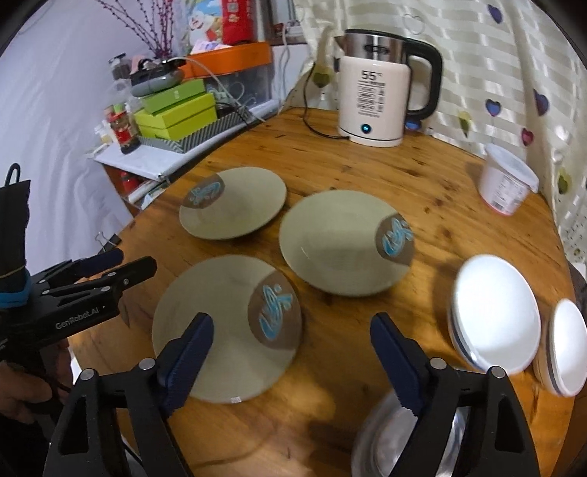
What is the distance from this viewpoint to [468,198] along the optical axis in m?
0.315

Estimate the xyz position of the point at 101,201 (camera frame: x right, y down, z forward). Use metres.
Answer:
(-0.937, -0.200, 0.847)

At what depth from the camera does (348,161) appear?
1.266ft

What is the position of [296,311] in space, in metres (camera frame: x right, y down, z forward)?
(0.002, 0.065, 0.201)

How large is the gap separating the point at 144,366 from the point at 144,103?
25.37 inches

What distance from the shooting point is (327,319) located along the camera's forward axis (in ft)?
0.683

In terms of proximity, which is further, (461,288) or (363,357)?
(363,357)

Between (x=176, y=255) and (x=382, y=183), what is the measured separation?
0.315 meters

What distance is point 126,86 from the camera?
20.85 inches

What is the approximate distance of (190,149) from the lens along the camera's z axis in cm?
48.0

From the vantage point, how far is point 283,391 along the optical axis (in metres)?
0.166

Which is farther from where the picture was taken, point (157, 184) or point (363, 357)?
point (157, 184)

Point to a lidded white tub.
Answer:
(504, 182)

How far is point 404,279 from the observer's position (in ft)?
0.747

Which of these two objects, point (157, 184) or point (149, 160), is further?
point (157, 184)

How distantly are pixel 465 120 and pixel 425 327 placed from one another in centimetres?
54.4

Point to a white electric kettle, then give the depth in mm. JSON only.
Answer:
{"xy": [373, 104], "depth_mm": 362}

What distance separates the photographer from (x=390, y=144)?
419 millimetres

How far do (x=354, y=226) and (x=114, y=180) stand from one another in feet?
3.713
